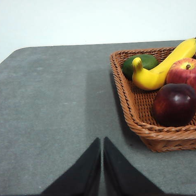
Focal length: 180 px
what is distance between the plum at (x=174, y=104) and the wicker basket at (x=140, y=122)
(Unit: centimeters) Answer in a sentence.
The straight-line distance between the plum at (x=174, y=104) and the wicker basket at (x=140, y=122) is 7.1 cm.
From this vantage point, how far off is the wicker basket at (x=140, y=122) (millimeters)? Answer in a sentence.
The camera sees the wicker basket at (x=140, y=122) at a depth of 219 mm.
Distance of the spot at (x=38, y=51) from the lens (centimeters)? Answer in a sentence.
The distance from the camera to the spot at (x=38, y=51) is 66.1 cm.
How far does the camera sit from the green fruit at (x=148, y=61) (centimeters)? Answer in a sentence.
Seen from the camera, the green fruit at (x=148, y=61) lies at a depth of 39.8 cm.
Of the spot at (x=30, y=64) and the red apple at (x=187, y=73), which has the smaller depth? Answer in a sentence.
Comparing the spot at (x=30, y=64) and the red apple at (x=187, y=73), the smaller distance from the camera belongs to the red apple at (x=187, y=73).
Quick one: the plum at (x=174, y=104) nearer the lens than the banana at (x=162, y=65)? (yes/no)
yes
